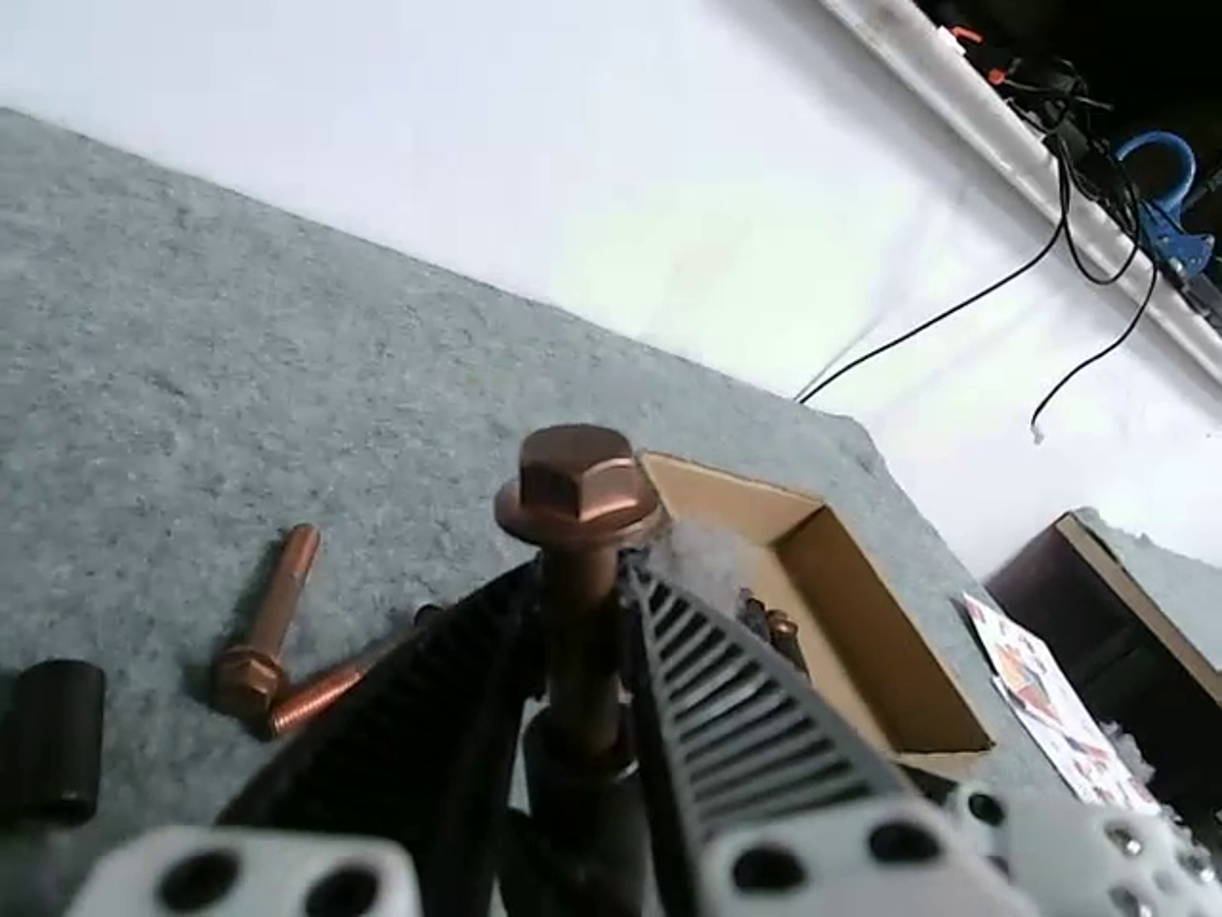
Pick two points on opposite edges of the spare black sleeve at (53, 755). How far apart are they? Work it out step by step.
Physical span ≈ 3.6 cm
Endpoints: (53, 660), (53, 824)
Span in the image = 824 − 660 = 164 px
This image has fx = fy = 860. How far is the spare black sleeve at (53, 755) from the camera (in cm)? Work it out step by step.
Distance = focal length × physical span ÷ span in the image = 860 × 3.6 ÷ 164 = 18.9 cm
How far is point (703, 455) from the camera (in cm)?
56.0
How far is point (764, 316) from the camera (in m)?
0.690
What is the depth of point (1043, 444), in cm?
100.4
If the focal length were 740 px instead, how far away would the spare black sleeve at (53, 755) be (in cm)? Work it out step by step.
Distance = focal length × physical span ÷ span in the image = 740 × 3.6 ÷ 164 = 16.2 cm
